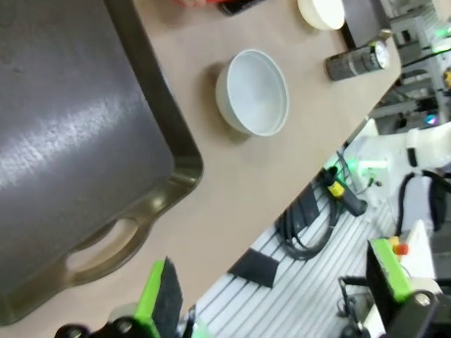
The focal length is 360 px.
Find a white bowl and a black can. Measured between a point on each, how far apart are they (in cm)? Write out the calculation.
White bowl: pixel (250, 92), depth: about 48.2 cm
Black can: pixel (353, 63), depth: about 60.7 cm
Difference across the image: about 19.6 cm
Depth difference = 60.7 - 48.2 = 12.5 cm
Distance = sqrt(difference across the image^2 + depth difference^2) = sqrt(19.6^2 + 12.5^2) = 23.2 cm
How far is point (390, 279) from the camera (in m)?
0.095
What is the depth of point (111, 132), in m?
0.358
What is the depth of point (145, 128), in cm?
39.2
